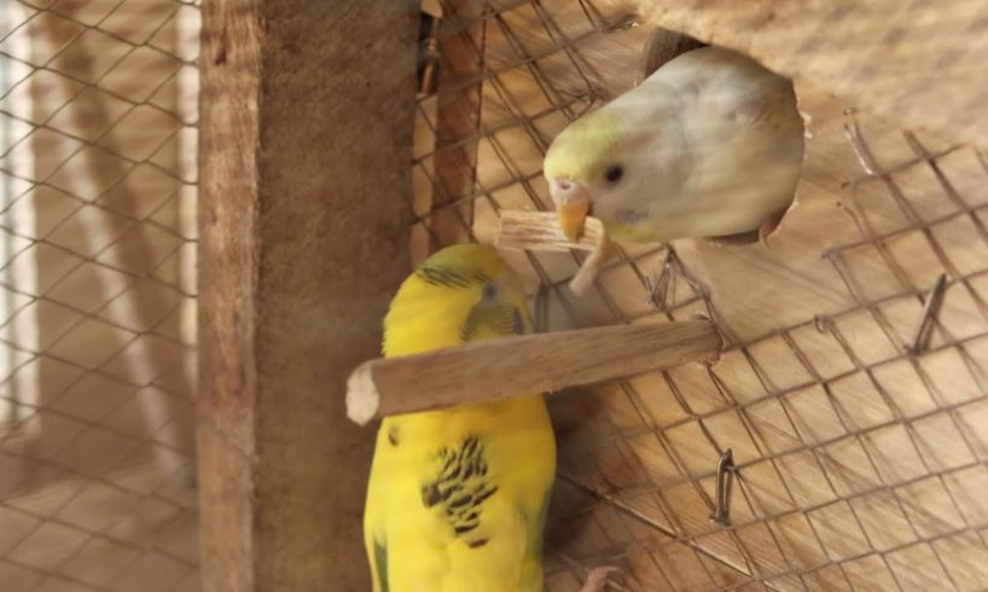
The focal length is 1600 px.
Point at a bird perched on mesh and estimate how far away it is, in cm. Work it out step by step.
Pixel: (684, 154)
Endpoints: (551, 190), (802, 122)
Size in the image = sqrt((802 - 551)**2 + (190 - 122)**2) = 260 px
True size ~ 6.8 cm
Depth = focal length * true size / size in the image = 1600 * 6.8 / 260 = 41.8 cm
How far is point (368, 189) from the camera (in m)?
0.564
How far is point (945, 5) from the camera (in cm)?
33.3
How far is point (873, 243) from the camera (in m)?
0.442
